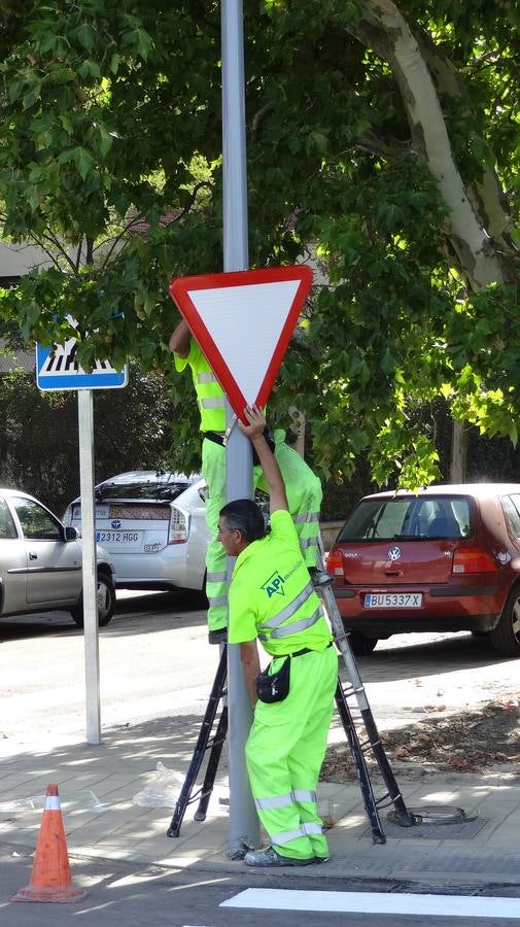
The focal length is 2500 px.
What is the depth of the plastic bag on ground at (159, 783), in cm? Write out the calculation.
Opposite edges: (161, 762), (137, 806)
True size ≈ 25.6 cm
Apparent size = √((161 − 137)² + (806 − 762)²) = 50 px
Distance = focal length × true size / apparent size = 2500 × 25.6 / 50 = 1280.0 cm
